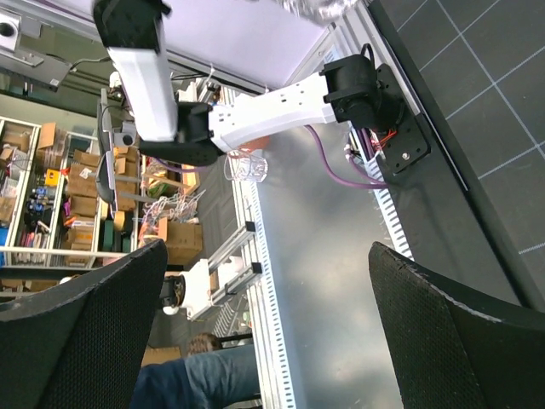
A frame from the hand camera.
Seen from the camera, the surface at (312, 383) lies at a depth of sixty-three centimetres.
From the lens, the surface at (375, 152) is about fifty-eight centimetres away.
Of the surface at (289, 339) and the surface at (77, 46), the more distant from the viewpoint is the surface at (77, 46).
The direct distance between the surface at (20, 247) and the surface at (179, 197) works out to one hundred forty-five centimetres.
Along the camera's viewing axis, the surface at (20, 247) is two hundred ninety-four centimetres out.
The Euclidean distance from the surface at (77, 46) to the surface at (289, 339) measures two hundred ninety-six centimetres.
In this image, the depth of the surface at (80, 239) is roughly three hundred twenty-six centimetres.
